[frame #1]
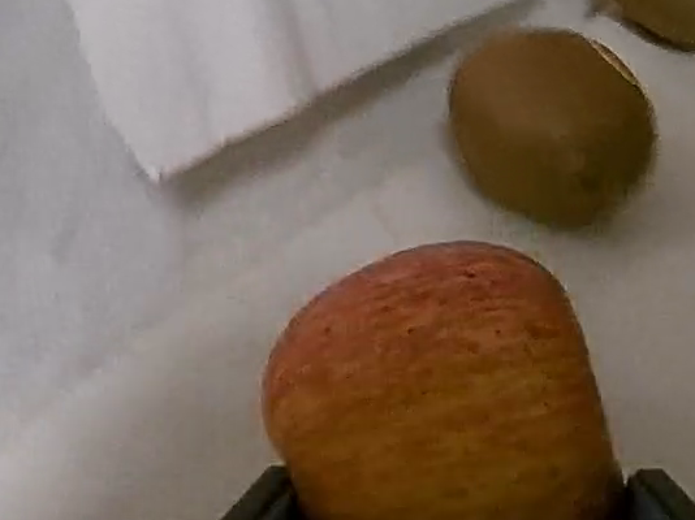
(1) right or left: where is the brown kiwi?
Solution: right
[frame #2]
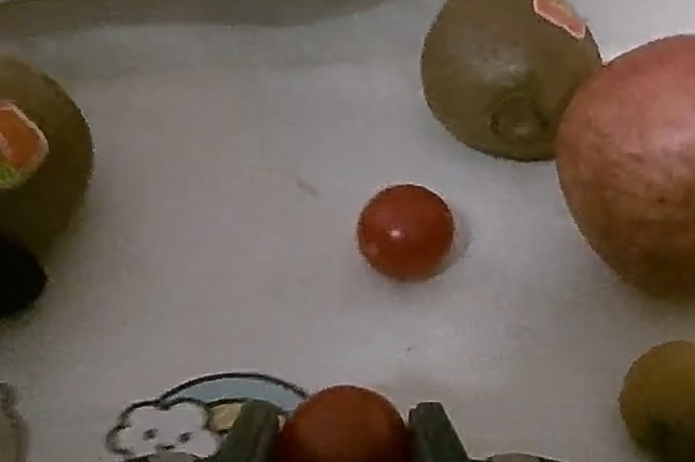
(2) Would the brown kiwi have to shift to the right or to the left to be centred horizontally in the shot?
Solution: left
